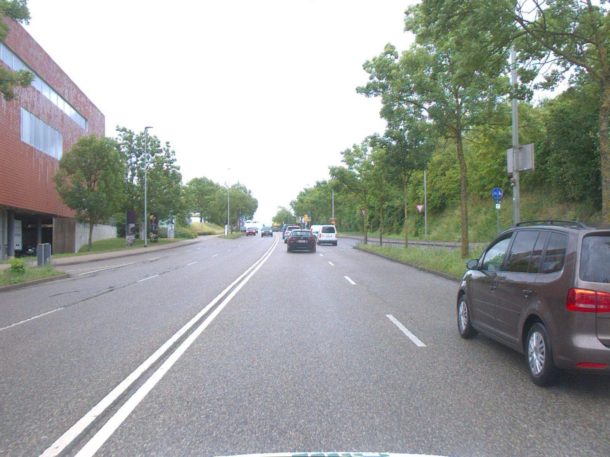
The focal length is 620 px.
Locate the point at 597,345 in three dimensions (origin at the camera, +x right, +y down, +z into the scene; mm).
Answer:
(2471, 943, 5186)

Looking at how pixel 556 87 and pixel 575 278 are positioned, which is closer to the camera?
pixel 575 278

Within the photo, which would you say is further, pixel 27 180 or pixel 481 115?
pixel 27 180

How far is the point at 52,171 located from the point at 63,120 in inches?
261

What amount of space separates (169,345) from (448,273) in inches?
536

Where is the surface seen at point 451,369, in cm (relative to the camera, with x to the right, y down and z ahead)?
(163, 149, 683)

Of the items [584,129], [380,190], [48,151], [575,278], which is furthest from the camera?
[48,151]

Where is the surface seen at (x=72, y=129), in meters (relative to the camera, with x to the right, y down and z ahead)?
(-24.15, -9.84, 64.02)

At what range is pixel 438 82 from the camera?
66.7 feet

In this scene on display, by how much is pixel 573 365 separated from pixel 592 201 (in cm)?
2896

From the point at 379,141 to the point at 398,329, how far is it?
925 inches

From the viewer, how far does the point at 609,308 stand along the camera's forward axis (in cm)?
512

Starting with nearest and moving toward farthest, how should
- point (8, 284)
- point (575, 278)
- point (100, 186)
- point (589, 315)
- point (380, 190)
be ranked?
point (589, 315) → point (575, 278) → point (8, 284) → point (380, 190) → point (100, 186)

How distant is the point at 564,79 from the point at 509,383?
10713 mm

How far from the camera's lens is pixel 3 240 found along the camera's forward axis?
49.6 meters

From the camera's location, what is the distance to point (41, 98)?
53152 millimetres

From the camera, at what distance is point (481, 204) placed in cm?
4897

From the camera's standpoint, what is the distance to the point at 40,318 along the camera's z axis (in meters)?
11.1

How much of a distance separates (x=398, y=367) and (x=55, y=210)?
184ft

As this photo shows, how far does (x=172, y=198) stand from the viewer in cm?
5942

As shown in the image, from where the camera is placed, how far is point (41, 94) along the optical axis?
5313cm

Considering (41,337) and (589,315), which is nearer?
(589,315)

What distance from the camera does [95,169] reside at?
4638cm
